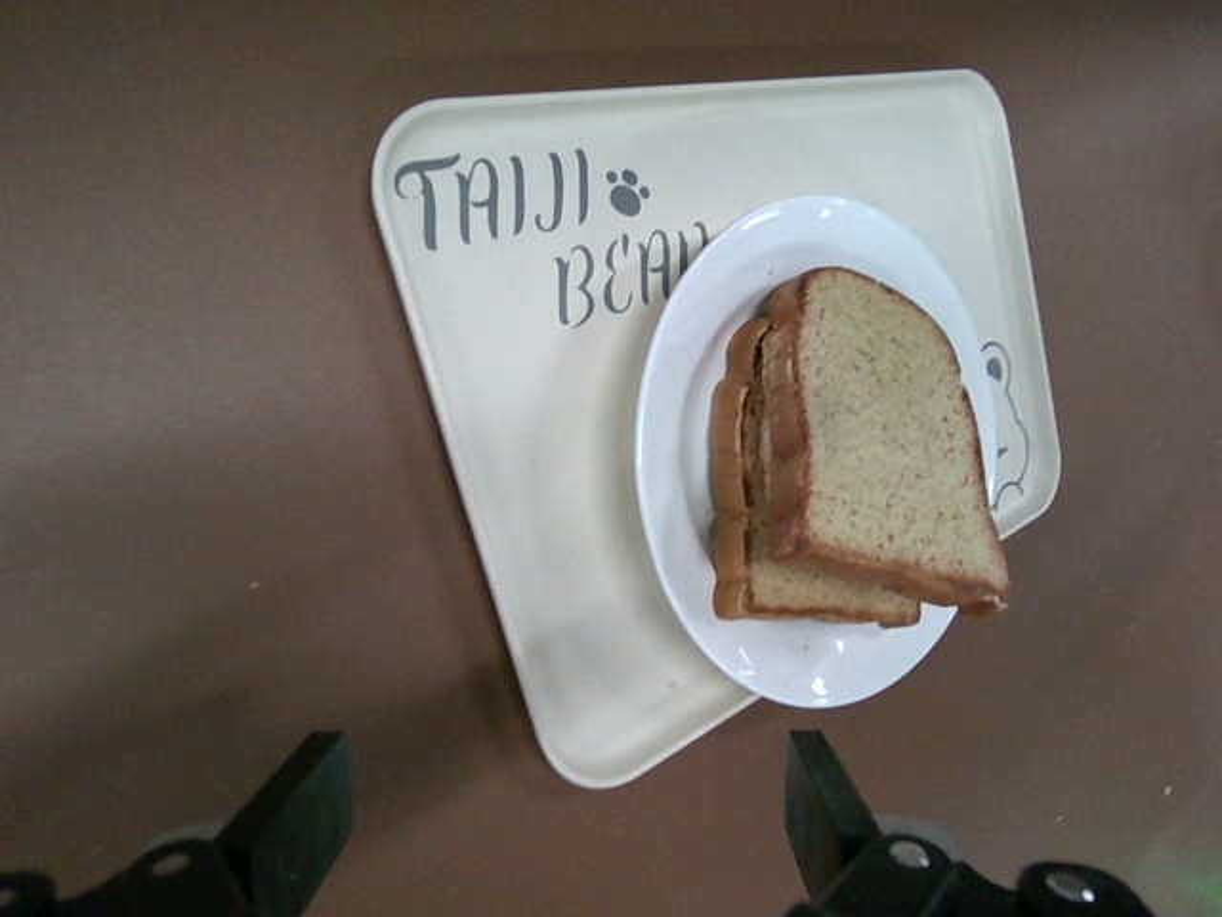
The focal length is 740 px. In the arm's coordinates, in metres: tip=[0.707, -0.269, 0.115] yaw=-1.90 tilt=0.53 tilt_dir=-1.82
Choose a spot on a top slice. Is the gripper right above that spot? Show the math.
Top slice: at (867, 430)
Going straight down, the gripper lands at: (427, 632)
Gap right in the image ≈ 0.160 m
Gap up in the image ≈ 0.068 m
Image right, in the arm's axes = (cos(yaw), sin(yaw)) = (cos(-1.90), sin(-1.90)) = (-0.323, -0.946)
Image up, in the arm's axes = (-sin(yaw), cos(yaw)) = (0.946, -0.323)
Move = gap right × image right + gap up × image up = 0.160 × (-0.323, -0.946) + 0.068 × (0.946, -0.323) = (0.013, -0.173) m
Goal = tip + move = (0.707, -0.269) + (0.013, -0.173) = (0.720, -0.442) m
Distance to move = √(0.013² + (-0.173)²) = 0.173 m
Lined up (within 0.02 m)? 0.173 ≥ 0.02, so no
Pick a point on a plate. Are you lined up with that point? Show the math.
Plate: at (799, 663)
Going straight down, the gripper lands at: (427, 632)
Gap right in the image ≈ 0.157 m
Gap up in the image ≈ -0.034 m
Image right, in the arm's axes = (cos(yaw), sin(yaw)) = (cos(-1.90), sin(-1.90)) = (-0.323, -0.946)
Image up, in the arm's axes = (-sin(yaw), cos(yaw)) = (0.946, -0.323)
Move = gap right × image right + gap up × image up = 0.157 × (-0.323, -0.946) + (-0.034) × (0.946, -0.323) = (-0.083, -0.138) m
Goal = tip + move = (0.707, -0.269) + (-0.083, -0.138) = (0.624, -0.407) m
Distance to move = √((-0.083)² + (-0.138)²) = 0.161 m
Lined up (within 0.02 m)? 0.161 ≥ 0.02, so no
